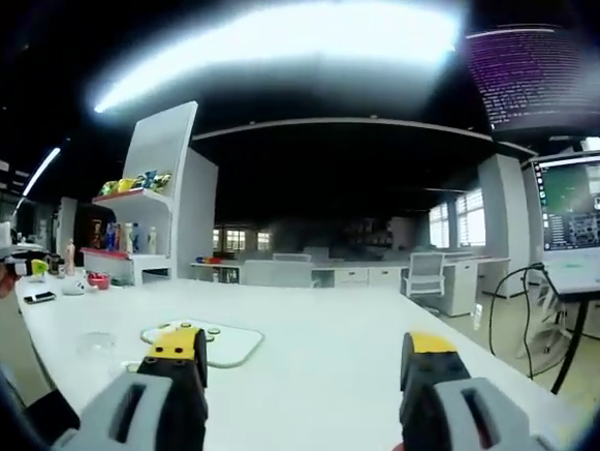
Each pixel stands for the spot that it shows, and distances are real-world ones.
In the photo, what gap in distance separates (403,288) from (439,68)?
2699mm

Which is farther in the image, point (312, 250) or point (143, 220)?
point (312, 250)

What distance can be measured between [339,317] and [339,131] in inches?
125.41

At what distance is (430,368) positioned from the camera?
0.195 ft

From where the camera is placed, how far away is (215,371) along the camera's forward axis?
300 millimetres

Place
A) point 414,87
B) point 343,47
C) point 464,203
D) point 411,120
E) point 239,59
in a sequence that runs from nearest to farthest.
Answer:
1. point 343,47
2. point 239,59
3. point 414,87
4. point 411,120
5. point 464,203

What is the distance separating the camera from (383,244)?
425.8cm

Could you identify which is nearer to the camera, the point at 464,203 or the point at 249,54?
the point at 249,54

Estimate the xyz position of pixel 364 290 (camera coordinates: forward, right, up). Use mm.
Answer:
(1088, 339, -342)

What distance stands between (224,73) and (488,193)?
4654 millimetres

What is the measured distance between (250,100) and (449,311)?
388.1 cm

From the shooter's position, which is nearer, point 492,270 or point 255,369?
point 255,369

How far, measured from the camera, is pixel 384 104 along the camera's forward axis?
243.2 centimetres

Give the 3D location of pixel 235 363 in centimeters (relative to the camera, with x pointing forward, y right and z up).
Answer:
(33.5, -12.2, -25.6)

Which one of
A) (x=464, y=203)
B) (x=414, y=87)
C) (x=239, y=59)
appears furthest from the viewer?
(x=464, y=203)

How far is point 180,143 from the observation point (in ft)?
4.314

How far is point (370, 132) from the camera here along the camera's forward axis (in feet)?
10.385

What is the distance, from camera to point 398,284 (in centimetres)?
229.4

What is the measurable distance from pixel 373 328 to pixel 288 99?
2786 millimetres

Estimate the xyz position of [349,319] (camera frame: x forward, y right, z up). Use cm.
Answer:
(62.5, 15.4, -29.2)

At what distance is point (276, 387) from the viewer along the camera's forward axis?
273 mm

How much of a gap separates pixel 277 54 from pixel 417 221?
4.182m

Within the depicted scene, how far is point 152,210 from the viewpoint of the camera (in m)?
1.241
